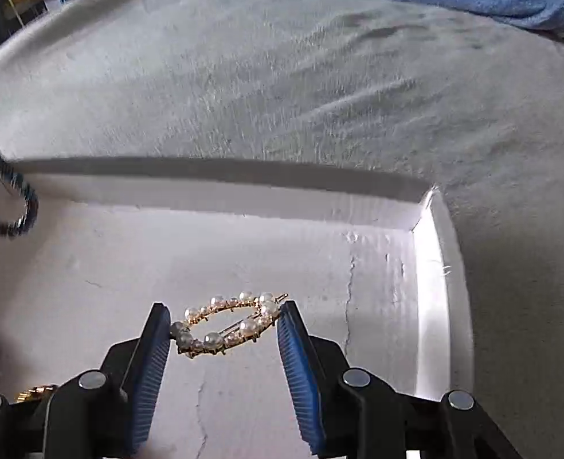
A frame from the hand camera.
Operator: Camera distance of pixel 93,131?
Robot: Roughly 0.265 meters.
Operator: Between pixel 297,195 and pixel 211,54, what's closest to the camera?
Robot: Pixel 297,195 is nearer.
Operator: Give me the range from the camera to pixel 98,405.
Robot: Looks like 0.064 meters.
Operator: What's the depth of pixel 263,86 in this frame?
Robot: That's 0.290 meters.
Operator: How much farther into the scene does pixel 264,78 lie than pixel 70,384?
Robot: I'd say 0.232 meters.
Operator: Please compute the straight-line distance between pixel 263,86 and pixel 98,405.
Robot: Somewhere around 0.280 meters.
